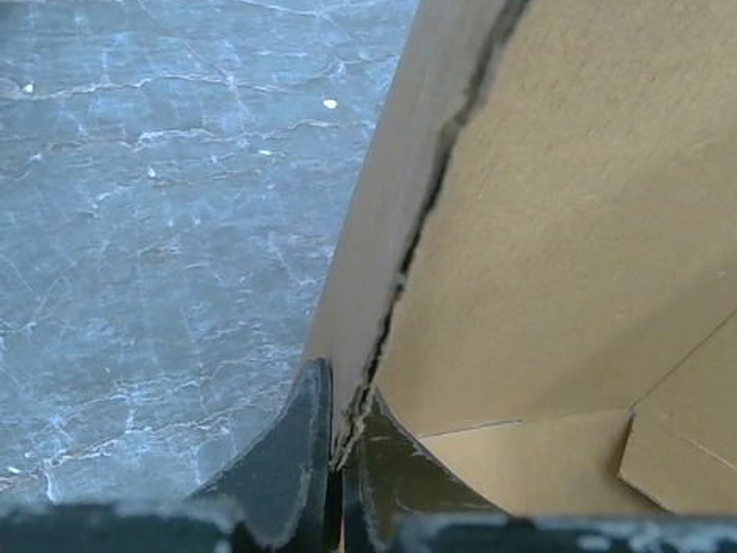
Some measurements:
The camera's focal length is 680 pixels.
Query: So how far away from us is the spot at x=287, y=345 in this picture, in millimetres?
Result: 301 millimetres.
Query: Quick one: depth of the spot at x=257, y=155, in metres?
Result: 0.354 metres.
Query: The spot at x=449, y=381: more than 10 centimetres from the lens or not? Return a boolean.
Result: True
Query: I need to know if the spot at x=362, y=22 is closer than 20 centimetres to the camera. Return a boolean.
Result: False
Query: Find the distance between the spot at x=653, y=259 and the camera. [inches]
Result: 8.7 inches.
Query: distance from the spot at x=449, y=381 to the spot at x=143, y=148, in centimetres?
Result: 19.9 centimetres.
